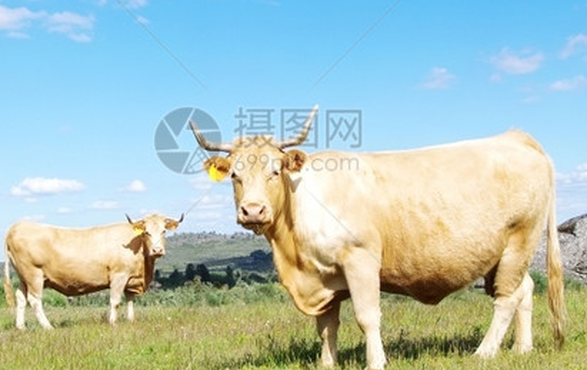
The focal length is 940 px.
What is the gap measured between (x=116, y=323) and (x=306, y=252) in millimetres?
7809

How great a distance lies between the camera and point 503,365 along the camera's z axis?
9.40 metres

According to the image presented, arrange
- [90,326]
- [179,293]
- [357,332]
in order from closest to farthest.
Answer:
[357,332], [90,326], [179,293]

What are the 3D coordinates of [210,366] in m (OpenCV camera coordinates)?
(-0.97, 2.10, 10.95)

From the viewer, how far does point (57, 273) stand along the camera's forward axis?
19.0 meters

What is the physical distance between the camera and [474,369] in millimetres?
9148

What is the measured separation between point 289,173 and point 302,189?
230mm

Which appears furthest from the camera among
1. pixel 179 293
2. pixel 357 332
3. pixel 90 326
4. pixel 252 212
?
pixel 179 293

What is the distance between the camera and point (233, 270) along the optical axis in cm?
2925

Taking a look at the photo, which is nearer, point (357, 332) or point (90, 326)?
point (357, 332)

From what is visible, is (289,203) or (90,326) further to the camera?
(90,326)

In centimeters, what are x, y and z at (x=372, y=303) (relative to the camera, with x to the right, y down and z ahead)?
(82, 124, 996)

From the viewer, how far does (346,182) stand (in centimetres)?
1032

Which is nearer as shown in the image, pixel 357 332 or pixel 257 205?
pixel 257 205

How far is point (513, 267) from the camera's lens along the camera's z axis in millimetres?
10829

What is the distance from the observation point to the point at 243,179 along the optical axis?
31.7 feet

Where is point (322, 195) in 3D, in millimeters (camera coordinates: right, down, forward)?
(306, 107, 10191)

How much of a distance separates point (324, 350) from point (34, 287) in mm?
10067

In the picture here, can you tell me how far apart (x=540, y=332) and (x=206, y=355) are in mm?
4298

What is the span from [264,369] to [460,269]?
2.43 metres

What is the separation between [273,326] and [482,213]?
461cm

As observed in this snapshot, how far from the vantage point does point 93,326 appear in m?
16.6

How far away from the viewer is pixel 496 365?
371 inches
